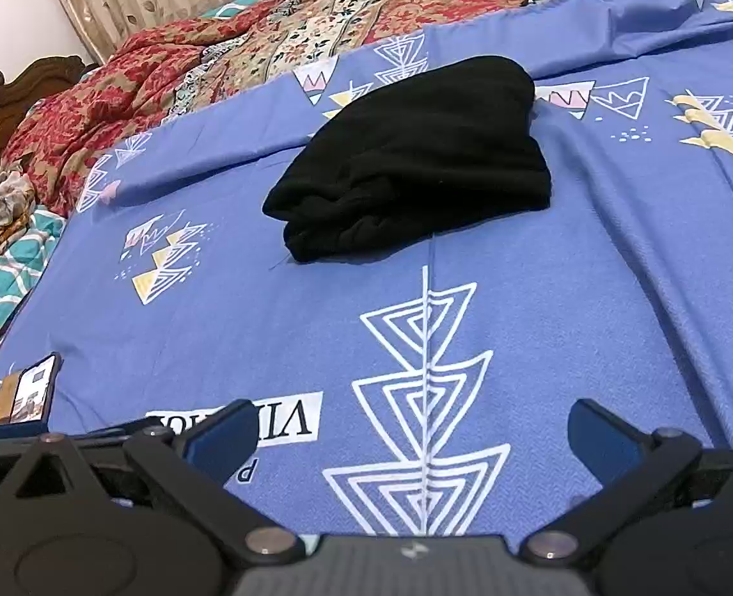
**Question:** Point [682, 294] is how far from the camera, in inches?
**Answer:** Roughly 8.5 in

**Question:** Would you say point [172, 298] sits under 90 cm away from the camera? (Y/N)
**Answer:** Y

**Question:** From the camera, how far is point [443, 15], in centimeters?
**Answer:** Roughly 58.4 cm

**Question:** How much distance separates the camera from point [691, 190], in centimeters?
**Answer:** Roughly 26.9 cm

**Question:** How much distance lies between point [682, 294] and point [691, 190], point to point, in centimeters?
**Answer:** Roughly 10.7 cm

